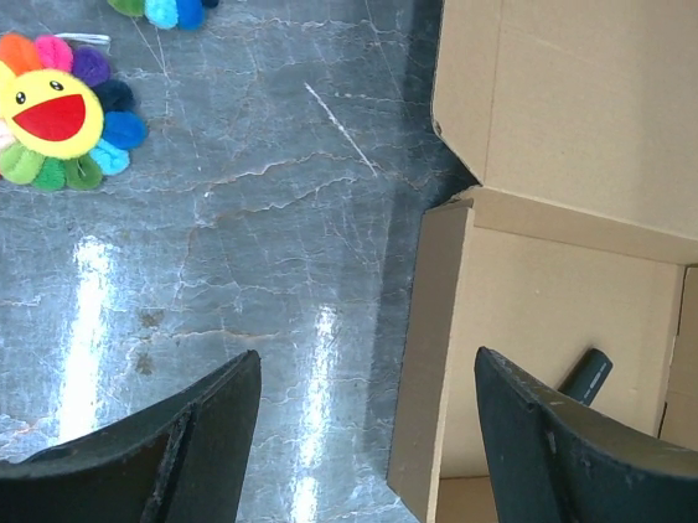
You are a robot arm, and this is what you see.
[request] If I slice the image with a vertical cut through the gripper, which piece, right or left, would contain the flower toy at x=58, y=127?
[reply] left
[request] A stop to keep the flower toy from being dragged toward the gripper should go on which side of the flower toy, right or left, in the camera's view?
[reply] right
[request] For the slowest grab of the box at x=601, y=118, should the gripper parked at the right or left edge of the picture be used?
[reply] left
